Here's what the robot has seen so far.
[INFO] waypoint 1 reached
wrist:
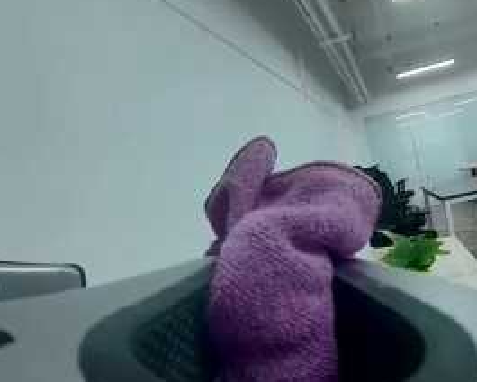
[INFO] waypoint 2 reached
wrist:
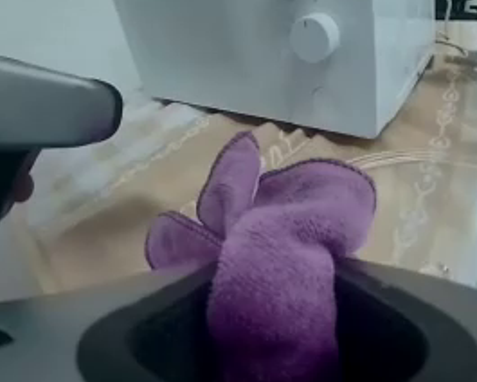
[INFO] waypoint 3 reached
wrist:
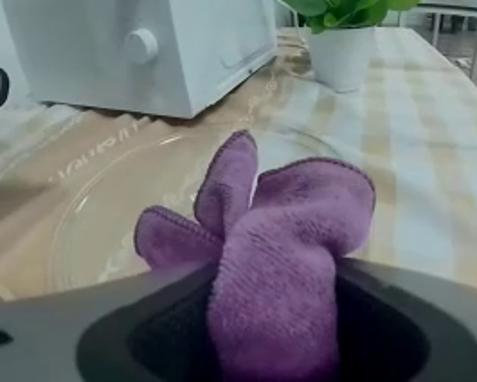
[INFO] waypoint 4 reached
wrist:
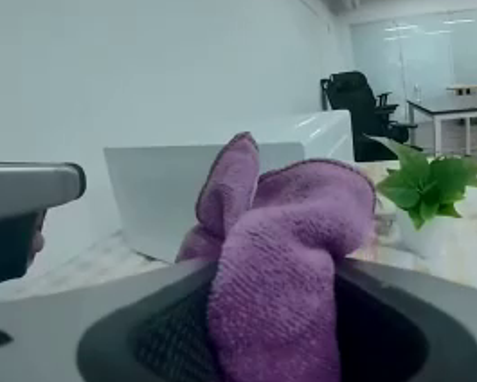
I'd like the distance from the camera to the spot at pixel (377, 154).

roughly 2.07m

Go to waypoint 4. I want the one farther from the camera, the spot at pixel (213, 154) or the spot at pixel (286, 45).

the spot at pixel (286, 45)

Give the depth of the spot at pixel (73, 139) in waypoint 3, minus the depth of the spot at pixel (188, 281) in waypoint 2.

0.27m

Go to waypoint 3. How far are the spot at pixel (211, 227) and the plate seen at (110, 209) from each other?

roughly 0.16m

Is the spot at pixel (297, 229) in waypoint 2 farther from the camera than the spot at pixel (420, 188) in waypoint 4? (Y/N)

N

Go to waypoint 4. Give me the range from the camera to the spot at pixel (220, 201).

roughly 0.13m

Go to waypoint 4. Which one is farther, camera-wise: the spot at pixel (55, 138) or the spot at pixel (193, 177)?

the spot at pixel (55, 138)

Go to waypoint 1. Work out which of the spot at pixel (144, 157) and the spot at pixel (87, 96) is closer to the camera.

the spot at pixel (87, 96)

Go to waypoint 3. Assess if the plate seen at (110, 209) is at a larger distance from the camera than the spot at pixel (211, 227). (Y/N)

Y

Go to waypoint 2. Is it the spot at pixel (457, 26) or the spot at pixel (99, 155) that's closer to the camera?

the spot at pixel (99, 155)

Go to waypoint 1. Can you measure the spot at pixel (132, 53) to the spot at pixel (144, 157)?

roughly 0.44m

